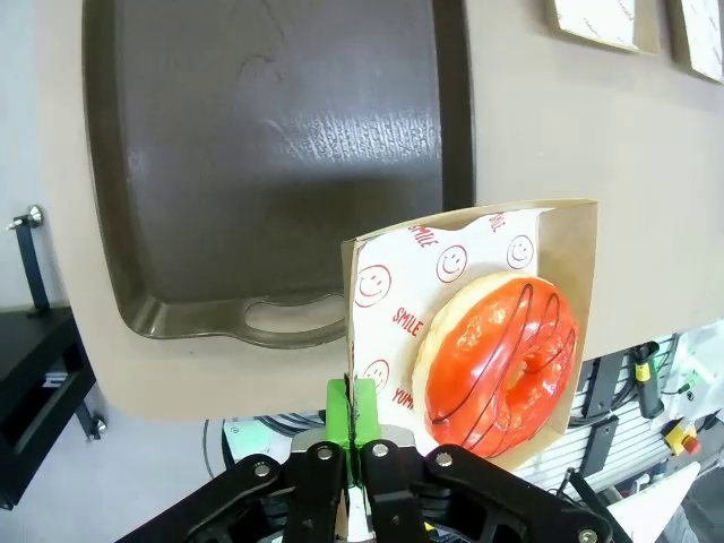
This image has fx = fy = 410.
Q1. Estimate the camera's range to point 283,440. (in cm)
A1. That's 51.5 cm.

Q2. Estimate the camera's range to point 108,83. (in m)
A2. Its depth is about 0.247 m.

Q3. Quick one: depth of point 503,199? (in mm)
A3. That's 333 mm.

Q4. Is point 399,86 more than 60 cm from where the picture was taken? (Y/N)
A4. N.

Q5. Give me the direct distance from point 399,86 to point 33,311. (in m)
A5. Best guess: 1.358 m.

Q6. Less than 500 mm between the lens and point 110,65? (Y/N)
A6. Y.

